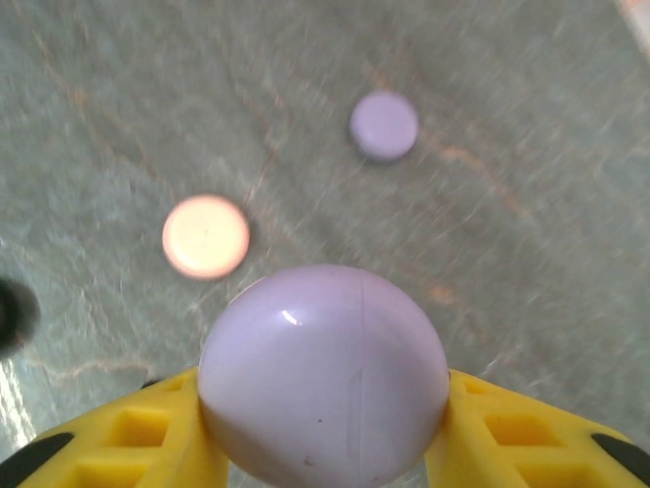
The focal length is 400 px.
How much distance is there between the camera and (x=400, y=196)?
29.0cm

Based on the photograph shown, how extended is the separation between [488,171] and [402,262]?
0.110m

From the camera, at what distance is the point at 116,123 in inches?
9.80

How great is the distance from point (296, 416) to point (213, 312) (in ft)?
0.595

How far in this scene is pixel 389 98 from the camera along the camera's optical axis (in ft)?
0.934

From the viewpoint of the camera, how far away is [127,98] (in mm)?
254

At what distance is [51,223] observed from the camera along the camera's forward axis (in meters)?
0.227

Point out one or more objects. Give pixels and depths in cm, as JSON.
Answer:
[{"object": "lilac case", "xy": [323, 367], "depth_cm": 6.9}]

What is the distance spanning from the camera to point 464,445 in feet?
0.204

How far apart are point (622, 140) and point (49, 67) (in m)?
0.464

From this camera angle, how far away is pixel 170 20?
0.899ft

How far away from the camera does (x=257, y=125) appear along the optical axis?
0.897 ft

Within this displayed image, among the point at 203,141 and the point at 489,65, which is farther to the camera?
the point at 489,65

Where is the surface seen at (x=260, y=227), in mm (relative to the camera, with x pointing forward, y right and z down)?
(258, -45, -9)

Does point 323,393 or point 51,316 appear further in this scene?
point 51,316

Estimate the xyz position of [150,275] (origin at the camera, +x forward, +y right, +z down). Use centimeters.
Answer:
(23.4, -10.6, 2.0)

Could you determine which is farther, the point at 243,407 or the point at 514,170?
the point at 514,170

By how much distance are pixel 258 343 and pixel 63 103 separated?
0.827 feet
